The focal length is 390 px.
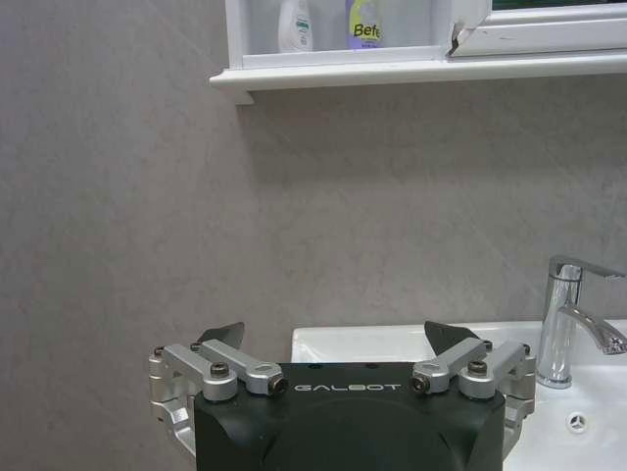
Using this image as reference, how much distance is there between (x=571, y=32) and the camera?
451mm

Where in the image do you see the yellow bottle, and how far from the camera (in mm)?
(364, 24), 496 mm

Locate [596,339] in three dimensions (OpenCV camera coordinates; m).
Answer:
(0.335, 0.117, 0.455)

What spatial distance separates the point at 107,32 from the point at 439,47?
1.622 ft

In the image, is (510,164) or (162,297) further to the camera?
(162,297)

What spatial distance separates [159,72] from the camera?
0.593 m

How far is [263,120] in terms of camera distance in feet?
1.956

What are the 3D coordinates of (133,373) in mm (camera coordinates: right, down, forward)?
(-323, 236, 681)

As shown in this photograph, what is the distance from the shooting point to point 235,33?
19.12 inches

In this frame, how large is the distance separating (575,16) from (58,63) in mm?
724

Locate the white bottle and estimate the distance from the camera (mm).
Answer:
[295,24], 493 mm

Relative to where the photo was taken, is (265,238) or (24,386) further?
(24,386)

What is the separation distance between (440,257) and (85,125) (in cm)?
60.8

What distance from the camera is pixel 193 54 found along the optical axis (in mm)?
587

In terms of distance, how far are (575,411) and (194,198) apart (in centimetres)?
63.8

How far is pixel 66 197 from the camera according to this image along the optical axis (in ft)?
2.071

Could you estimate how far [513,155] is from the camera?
1.937 feet

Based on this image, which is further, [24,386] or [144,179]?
[24,386]

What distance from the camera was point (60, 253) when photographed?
0.648 m
